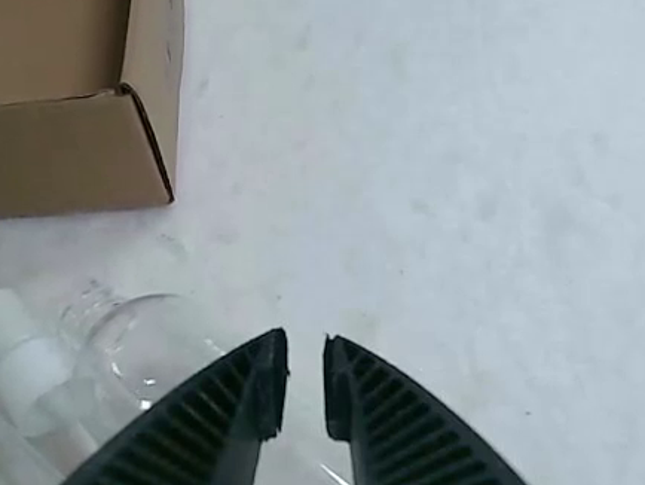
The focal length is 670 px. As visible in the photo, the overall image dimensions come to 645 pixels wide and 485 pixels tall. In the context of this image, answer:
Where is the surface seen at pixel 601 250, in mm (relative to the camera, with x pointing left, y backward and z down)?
(-94, -224, 3)

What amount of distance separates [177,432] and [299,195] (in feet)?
0.462

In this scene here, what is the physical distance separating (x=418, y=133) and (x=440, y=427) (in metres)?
0.165

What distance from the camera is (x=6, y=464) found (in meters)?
0.179

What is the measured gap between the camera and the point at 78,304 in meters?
0.212

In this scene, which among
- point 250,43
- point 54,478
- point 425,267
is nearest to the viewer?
point 54,478

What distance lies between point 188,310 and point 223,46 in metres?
0.121

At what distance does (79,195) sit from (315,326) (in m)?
0.088

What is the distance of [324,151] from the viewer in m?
0.248

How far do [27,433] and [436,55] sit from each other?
0.203m

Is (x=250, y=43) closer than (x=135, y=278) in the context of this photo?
No

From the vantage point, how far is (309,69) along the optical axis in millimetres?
271

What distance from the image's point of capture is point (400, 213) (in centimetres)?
23.2

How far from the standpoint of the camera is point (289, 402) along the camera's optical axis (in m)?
0.195

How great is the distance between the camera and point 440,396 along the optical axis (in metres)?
0.196

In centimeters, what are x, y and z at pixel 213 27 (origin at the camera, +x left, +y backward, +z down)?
(4.6, -28.3, -9.0)

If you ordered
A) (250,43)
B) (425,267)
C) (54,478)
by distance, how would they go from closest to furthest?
(54,478) < (425,267) < (250,43)

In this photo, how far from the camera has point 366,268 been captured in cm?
22.0

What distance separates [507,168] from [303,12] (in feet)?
0.372

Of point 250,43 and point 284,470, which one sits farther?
point 250,43

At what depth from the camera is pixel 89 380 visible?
19.8 cm

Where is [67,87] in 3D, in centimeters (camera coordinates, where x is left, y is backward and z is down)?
(9.9, -26.5, -6.0)
